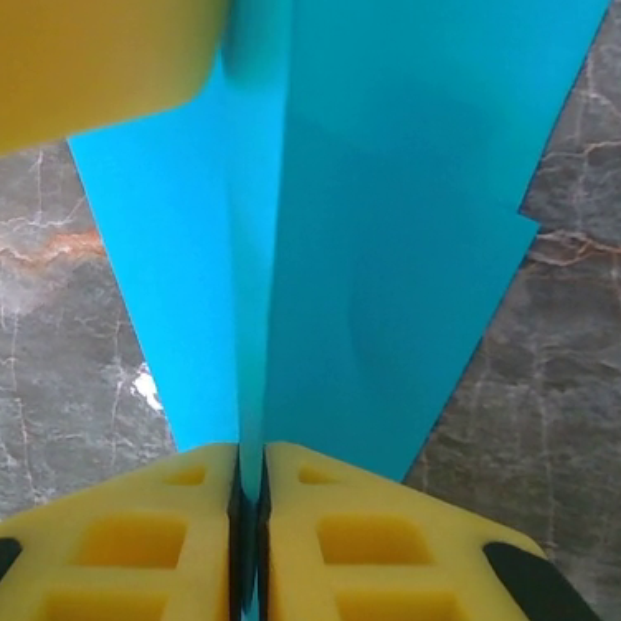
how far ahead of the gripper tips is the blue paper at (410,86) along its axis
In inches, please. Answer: approx. 0.9in
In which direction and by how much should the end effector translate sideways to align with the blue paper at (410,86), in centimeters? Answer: right 2.2cm
